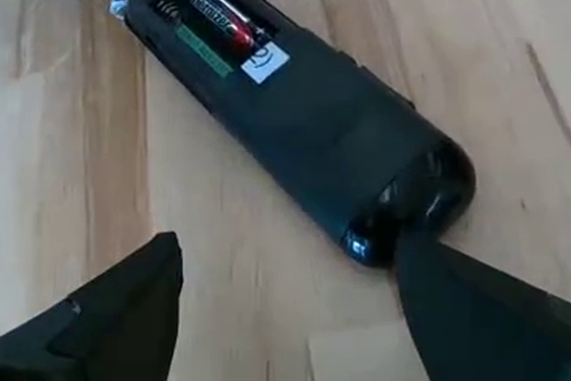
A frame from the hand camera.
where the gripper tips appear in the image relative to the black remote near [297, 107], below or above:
Below
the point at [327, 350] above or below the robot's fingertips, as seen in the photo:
Below
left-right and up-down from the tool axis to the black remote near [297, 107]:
Right: 0 inches / up: 1 inch
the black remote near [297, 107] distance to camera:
6 inches
